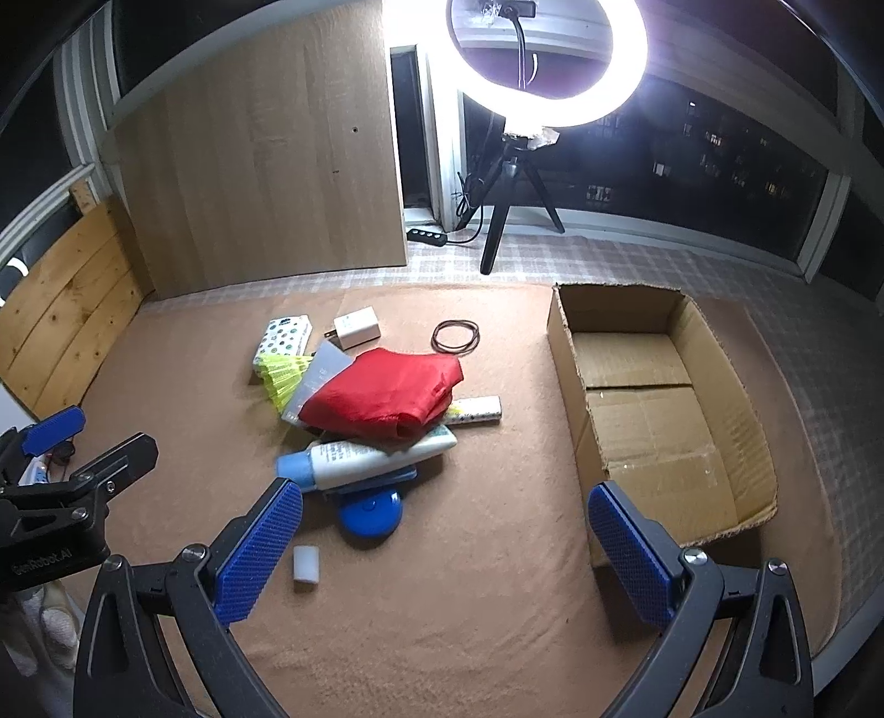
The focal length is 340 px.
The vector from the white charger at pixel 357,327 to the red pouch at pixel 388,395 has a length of 12.5 cm.
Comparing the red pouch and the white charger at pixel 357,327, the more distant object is the white charger.
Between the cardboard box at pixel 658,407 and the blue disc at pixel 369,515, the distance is 28.3 cm.
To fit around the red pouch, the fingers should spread 11.0 cm.
